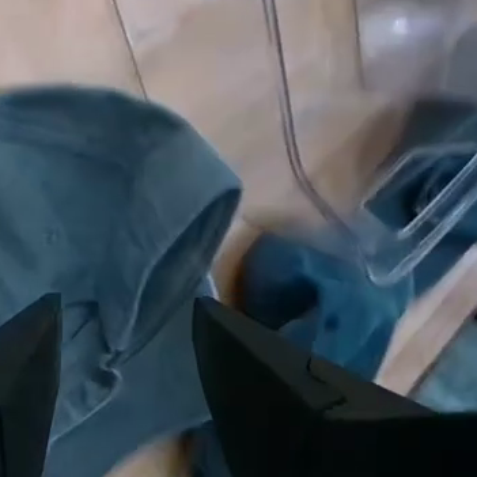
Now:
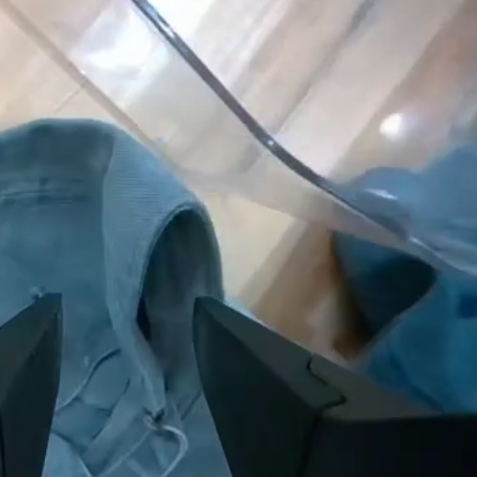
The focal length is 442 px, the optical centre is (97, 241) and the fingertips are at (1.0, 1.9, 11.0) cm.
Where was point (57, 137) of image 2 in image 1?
[125, 110]
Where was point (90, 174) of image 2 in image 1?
[133, 148]
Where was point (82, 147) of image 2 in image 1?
[138, 123]
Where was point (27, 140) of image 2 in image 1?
[100, 102]
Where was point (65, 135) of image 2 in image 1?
[134, 111]
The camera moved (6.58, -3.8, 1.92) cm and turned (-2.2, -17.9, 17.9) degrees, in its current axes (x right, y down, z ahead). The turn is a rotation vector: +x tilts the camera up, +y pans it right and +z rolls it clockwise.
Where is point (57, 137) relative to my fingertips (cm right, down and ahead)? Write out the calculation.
Same point in image 1: (125, 110)
Lens distortion: small
With the camera's turn undone = (125, 110) rotated by (2.2, 17.9, -17.9) degrees = (221, 59)
Parallax in x = 221 - 57 = 164 px
Pixels from centre = 221 - 97 = 124 px
Depth = (focal length × move right - pixels from centre × move ahead) / parallax = (442 × 6.58 - 124 × 1.92) / 164 = (2908.36 - 238.08) / 164 = 2670.28 / 164 = 16.3 cm
Right of the camera = (x - centre x) × depth / focal length = (57 - 97) × 16.3 / 442 = -1.5 cm
Down from the camera = (y - centre y) × depth / focal length = (137 - 241) × 16.3 / 442 = -3.8 cm
From the fingertips = (right, down, depth) - fingertips = (-1.5, -3.8, 16.3) - (1.0, 1.9, 11.0) = (-2.5, -5.7, 5.3) cm
Between the fingers? no
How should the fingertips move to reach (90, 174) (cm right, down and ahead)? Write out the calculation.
Same point in image 1: (133, 148)
Lens distortion: small
With the camera's turn undone = (133, 148) rotated by (2.2, 17.9, -17.9) degrees = (242, 94)
Parallax in x = 242 - 90 = 152 px
Pixels from centre = 242 - 97 = 145 px
Depth = (focal length × move right - pixels from centre × move ahead) / parallax = (442 × 6.58 - 145 × 1.92) / 152 = (2908.36 - 278.4) / 152 = 2629.96 / 152 = 17.3 cm
Right of the camera = (x - centre x) × depth / focal length = (90 - 97) × 17.3 / 442 = -0.3 cm
Down from the camera = (y - centre y) × depth / focal length = (174 - 241) × 17.3 / 442 = -2.6 cm
From the fingertips = (right, down, depth) - fingertips = (-0.3, -2.6, 17.3) - (1.0, 1.9, 11.0) = (-1.3, -4.5, 6.3) cm
Between the fingers? no
